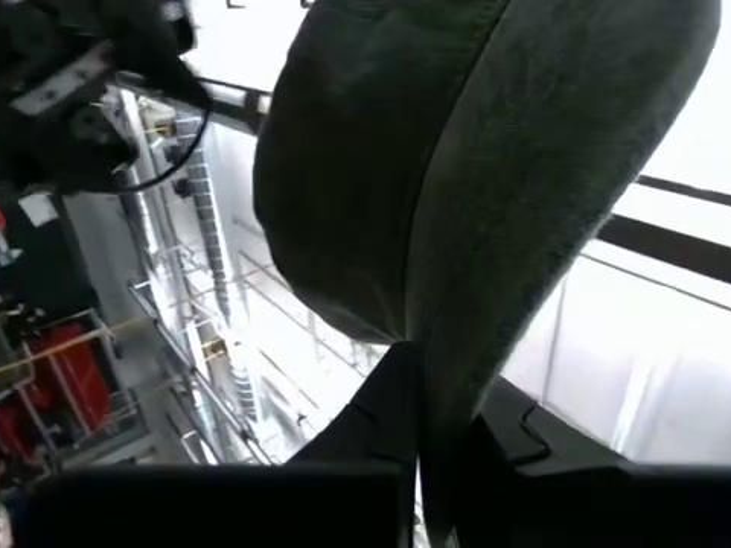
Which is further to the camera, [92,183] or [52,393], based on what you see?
[52,393]

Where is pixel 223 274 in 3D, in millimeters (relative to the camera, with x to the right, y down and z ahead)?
(-1407, 8, 4867)

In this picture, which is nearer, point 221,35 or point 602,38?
point 602,38

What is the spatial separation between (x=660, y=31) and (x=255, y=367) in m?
5.11

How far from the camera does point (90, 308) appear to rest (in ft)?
16.77

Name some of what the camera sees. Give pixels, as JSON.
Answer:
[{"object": "grey-green hat", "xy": [463, 169]}]

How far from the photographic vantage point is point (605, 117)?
7.5 cm

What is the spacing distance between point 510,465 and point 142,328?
6034 millimetres

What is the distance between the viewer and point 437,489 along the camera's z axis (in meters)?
0.08

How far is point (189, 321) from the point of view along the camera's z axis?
5.29m

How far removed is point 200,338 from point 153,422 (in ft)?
4.30

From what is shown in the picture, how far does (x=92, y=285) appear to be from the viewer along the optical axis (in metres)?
5.11

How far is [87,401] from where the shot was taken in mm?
5165

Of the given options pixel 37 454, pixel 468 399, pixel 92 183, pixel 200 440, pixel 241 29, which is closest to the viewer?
pixel 468 399

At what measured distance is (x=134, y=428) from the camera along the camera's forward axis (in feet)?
18.14

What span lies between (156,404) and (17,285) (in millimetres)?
1947

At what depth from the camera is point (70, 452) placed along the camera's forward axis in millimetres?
5103

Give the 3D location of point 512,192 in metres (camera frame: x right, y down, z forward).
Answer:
(0.025, -0.014, 0.083)
